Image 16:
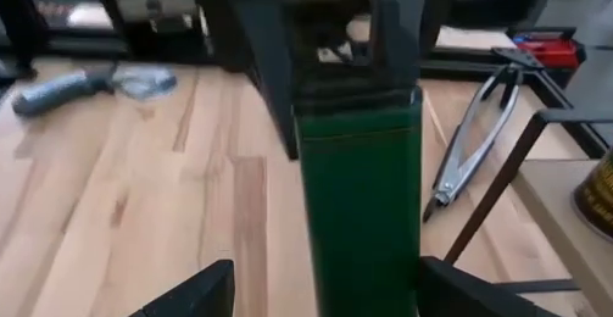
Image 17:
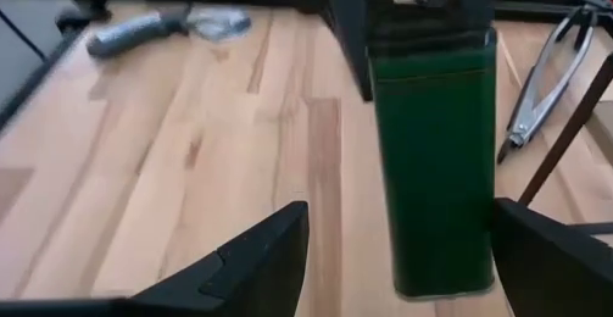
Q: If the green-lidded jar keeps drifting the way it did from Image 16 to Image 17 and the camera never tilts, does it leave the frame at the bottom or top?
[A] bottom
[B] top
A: B
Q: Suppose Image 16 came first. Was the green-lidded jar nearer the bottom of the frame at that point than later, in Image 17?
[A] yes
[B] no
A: A
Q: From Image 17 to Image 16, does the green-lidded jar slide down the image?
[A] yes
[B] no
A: A
